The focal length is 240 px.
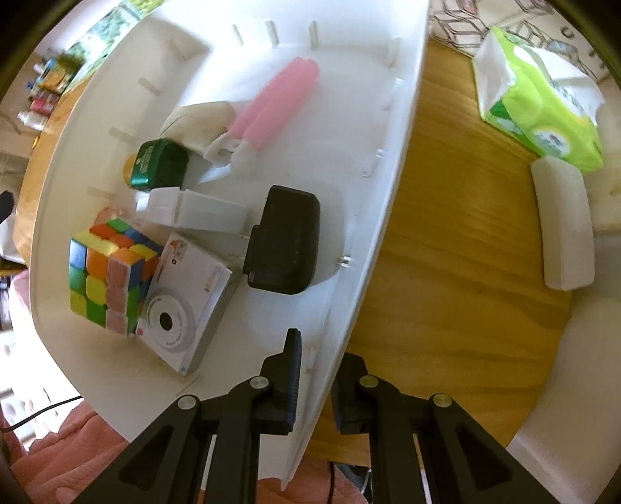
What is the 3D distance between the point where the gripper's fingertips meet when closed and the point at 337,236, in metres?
0.067

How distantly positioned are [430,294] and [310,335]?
8.8 centimetres

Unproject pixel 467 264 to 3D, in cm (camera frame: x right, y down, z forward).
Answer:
(11.5, -0.6, 15.2)

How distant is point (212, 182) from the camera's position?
15.9 centimetres

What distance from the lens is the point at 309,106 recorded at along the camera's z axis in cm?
15.7

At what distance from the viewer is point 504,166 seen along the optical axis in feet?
0.469

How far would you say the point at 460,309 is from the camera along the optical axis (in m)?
0.153

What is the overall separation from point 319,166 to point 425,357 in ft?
0.521

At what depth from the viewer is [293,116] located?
15.6 centimetres

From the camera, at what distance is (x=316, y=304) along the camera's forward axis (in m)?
0.154

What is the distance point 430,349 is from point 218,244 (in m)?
0.170

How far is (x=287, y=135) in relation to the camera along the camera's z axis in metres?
0.157

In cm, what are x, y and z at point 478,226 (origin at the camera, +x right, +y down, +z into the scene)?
(12.8, -3.5, 14.9)

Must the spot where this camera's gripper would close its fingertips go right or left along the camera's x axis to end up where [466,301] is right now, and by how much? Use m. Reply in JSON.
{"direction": "right", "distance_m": 0.115}

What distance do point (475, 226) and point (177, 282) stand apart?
21.8 cm

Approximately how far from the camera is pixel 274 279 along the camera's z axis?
0.441ft

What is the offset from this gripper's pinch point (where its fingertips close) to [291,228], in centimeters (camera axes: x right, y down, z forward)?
(-1.3, -6.2, 0.8)

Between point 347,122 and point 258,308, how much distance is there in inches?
5.96

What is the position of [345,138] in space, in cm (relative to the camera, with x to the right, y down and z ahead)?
(2.5, -9.8, 15.6)

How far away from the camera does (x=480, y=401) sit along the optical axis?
154 mm

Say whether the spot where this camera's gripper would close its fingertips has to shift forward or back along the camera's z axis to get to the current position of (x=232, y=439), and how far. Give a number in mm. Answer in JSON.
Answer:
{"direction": "back", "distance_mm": 77}

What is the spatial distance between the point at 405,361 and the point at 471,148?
18.0 cm
